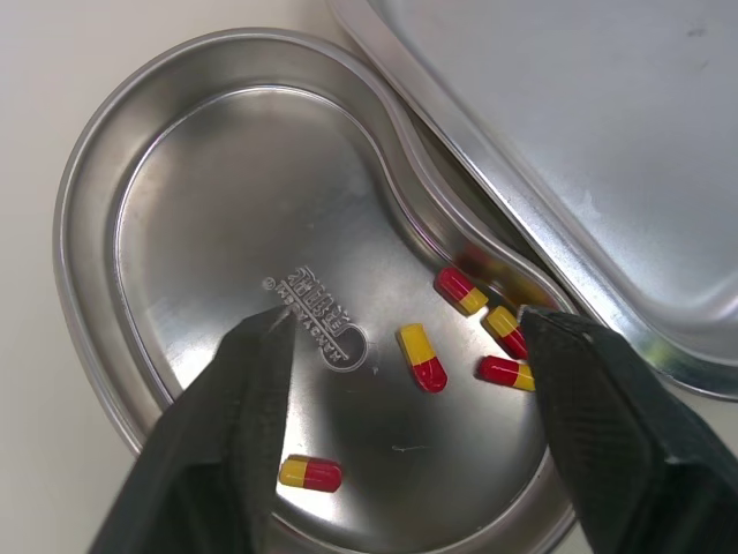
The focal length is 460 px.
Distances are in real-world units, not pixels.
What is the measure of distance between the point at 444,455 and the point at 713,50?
17.9cm

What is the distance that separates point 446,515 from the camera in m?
0.135

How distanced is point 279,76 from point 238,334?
0.097 metres

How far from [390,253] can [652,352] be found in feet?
0.269

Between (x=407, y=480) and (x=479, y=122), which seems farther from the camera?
(x=479, y=122)

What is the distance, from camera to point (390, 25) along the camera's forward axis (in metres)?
0.162

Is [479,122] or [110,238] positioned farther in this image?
[479,122]

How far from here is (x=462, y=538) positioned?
0.133m

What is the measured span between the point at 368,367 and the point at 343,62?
9.7 cm

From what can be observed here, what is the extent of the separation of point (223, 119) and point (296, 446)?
0.109m

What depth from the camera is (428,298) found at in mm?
147

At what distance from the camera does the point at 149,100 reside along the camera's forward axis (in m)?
0.144

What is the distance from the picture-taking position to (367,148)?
0.495 feet

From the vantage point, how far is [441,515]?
135mm

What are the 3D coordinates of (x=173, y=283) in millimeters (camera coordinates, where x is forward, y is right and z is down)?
(146, -66, 2)

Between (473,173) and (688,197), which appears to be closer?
(473,173)

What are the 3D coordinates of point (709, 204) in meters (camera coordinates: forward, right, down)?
(0.158, 0.117, -0.026)

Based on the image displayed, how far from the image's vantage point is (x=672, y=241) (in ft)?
0.508

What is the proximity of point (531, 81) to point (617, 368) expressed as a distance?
0.429 ft

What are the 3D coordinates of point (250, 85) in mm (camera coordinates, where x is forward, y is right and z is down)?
(147, -41, -63)

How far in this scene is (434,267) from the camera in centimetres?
14.8
